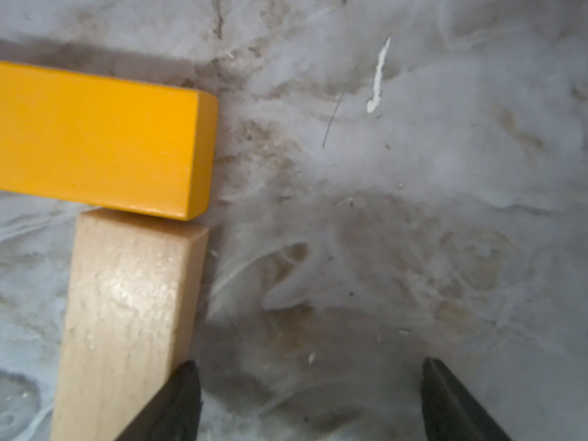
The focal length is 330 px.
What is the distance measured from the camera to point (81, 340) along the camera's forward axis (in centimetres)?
9.2

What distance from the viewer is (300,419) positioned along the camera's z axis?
106 mm

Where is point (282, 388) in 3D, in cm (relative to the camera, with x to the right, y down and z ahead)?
(-0.3, 4.6, 10.4)

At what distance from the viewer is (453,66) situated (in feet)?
0.270

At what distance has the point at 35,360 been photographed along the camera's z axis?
11.1 cm

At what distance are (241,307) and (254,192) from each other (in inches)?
1.25

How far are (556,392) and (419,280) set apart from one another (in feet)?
0.165

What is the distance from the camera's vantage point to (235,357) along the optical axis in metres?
0.104

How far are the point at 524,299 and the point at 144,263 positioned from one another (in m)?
0.102

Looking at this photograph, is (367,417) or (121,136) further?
(367,417)

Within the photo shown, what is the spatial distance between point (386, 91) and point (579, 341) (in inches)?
3.35

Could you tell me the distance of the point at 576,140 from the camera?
8.2cm

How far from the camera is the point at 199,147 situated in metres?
0.081

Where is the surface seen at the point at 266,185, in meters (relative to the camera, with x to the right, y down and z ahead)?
(-0.008, -0.009, 0.093)

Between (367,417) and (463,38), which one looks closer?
(463,38)

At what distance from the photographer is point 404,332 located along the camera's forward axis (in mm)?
97

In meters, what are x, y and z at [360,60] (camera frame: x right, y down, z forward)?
(0.018, -0.040, 0.084)

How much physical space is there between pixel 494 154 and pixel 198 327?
0.313 ft

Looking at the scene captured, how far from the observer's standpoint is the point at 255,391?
10.5 cm

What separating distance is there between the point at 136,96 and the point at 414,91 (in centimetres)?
6.9
